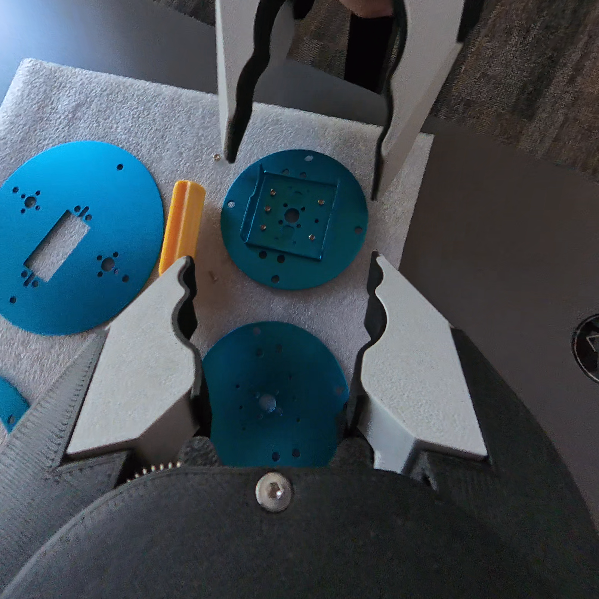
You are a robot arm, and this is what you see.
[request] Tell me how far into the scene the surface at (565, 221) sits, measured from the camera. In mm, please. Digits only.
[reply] 160
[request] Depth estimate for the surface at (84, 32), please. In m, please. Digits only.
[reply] 0.193
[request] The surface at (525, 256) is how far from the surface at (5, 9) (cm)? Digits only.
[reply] 39.1
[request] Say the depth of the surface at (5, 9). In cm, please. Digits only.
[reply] 20.0
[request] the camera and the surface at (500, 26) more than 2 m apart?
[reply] no
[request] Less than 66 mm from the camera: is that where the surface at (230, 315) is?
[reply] no
